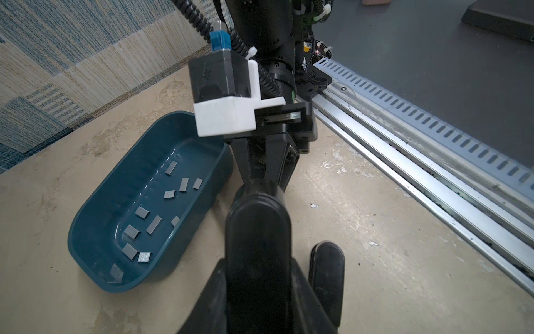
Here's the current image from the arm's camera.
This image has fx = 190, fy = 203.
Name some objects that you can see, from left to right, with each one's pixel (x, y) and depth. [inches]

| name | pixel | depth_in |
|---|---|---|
| small gray tile | [129, 251] | 11.3 |
| small gray tile | [130, 231] | 12.0 |
| blue plastic bin | [136, 226] | 12.2 |
| small gray tile | [143, 257] | 11.0 |

